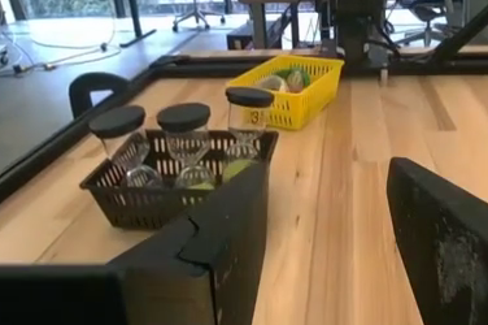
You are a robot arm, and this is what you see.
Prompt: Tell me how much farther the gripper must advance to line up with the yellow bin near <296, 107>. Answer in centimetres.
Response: 39.4

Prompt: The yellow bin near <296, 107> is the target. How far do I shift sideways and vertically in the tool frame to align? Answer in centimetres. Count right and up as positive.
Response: [-0.9, -12.8]

